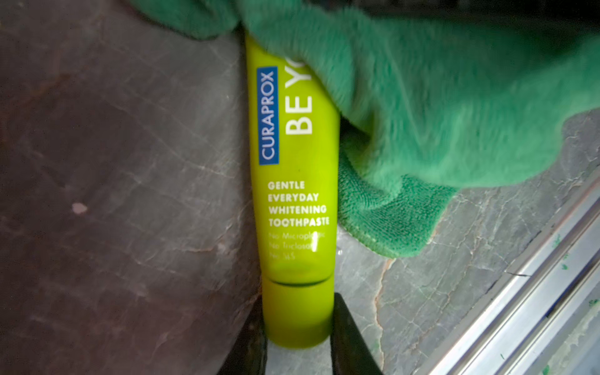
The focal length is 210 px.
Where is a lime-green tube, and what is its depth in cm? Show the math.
Position in the image: (294, 115)
Opposite edges: (291, 60), (302, 347)
Size in the image = √((302 - 291)² + (347 - 60)²) = 287 px
Physical size ≈ 9.8 cm
Depth = focal length × physical size / size in the image = 210 × 9.8 / 287 = 7.2 cm
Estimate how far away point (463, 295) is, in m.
0.12
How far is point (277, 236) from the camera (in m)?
0.08
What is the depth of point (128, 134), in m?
0.08
